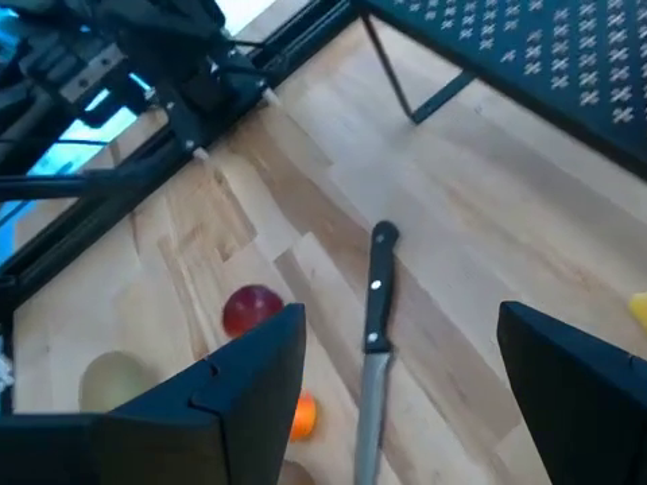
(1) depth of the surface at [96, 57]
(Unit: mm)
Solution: 307 millimeters
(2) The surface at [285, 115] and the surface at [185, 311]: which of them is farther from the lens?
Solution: the surface at [285, 115]
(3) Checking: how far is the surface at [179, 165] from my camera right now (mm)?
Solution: 551 millimeters
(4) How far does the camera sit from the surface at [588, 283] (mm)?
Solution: 260 millimeters
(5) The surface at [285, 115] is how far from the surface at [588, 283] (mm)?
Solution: 365 millimeters
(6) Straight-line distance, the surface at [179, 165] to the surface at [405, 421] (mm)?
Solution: 411 millimeters
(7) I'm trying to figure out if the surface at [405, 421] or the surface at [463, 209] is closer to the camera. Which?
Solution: the surface at [405, 421]
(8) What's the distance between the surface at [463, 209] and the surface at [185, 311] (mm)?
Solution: 273 millimeters
